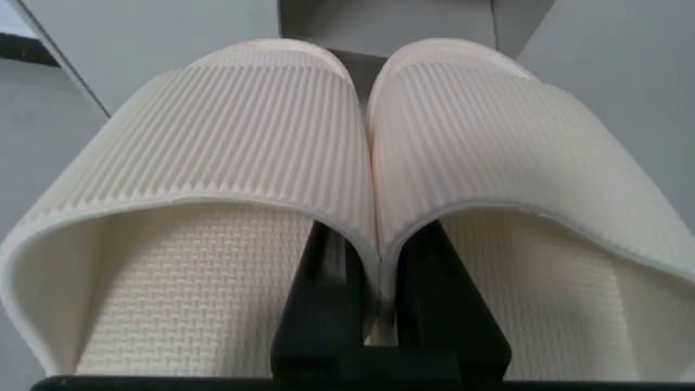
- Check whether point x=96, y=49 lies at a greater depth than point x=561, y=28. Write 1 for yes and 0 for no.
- 1
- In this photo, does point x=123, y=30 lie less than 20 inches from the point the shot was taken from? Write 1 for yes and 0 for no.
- 1
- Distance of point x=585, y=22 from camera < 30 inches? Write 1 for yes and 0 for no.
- 1
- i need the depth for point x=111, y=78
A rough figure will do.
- Somewhere near 17 inches.
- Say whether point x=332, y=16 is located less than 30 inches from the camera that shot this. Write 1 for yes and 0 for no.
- 1
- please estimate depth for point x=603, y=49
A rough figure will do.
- Somewhere near 13 inches.
